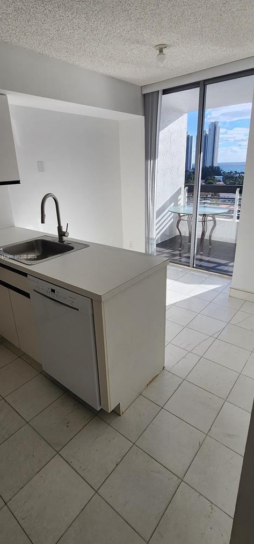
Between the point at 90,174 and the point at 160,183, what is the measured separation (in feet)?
3.74

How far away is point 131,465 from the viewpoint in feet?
4.97

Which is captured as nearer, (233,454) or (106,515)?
(106,515)

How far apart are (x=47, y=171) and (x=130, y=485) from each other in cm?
287

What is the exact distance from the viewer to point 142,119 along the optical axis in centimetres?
367

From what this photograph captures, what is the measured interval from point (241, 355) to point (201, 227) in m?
2.06

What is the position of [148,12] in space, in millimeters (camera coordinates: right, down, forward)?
(142, -1714, 1694)

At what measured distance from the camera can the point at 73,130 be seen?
3200mm

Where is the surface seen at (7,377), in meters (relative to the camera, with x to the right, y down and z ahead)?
(-0.93, 0.81, 2.15)

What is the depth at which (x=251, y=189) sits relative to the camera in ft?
9.16

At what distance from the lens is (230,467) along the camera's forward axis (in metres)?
1.50

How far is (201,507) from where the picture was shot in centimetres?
134

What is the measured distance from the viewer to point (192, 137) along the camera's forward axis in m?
3.45

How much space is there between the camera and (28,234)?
8.31 ft

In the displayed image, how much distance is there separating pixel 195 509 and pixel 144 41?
123 inches

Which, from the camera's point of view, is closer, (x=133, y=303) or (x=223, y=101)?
(x=133, y=303)

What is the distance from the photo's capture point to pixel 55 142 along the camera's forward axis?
3000 millimetres

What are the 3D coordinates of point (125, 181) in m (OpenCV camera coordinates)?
(-0.02, -1.40, 4.09)

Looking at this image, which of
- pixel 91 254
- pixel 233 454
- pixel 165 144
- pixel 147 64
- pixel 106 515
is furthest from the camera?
pixel 165 144

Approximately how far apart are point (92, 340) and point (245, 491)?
103 cm

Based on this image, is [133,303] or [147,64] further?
[147,64]

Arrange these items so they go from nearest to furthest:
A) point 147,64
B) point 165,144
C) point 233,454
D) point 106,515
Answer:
point 106,515, point 233,454, point 147,64, point 165,144

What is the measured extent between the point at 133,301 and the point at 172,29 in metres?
2.05
